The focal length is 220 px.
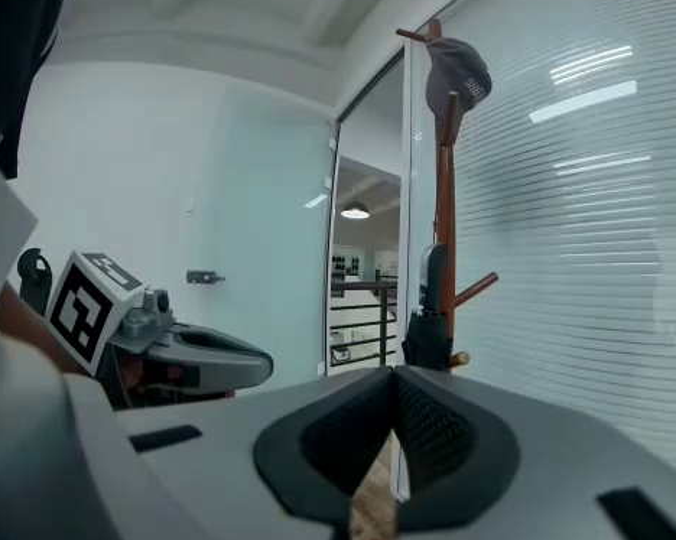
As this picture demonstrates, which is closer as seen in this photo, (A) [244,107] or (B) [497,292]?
(B) [497,292]

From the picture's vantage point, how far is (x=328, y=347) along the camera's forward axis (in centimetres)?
155.8

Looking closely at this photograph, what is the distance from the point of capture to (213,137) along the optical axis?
1250mm

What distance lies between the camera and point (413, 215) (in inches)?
28.81

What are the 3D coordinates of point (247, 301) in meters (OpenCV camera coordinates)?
(-0.558, 0.190, 1.345)

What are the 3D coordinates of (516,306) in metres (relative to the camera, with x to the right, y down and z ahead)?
(0.404, 0.091, 0.392)

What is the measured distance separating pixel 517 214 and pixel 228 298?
1439 millimetres

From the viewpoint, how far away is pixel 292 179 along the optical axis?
4.840 feet

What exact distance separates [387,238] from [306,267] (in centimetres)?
241.5

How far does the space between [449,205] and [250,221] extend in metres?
1.30

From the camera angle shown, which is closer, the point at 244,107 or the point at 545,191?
the point at 545,191

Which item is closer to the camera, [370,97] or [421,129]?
[421,129]

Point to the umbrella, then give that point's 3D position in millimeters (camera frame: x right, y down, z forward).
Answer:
[425,316], at (115, 65, 273)

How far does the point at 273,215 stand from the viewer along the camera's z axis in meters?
1.42

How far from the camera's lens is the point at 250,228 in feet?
4.46

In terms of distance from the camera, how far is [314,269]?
1534mm

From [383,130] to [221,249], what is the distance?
71.37 inches

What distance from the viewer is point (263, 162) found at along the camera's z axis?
1.39m
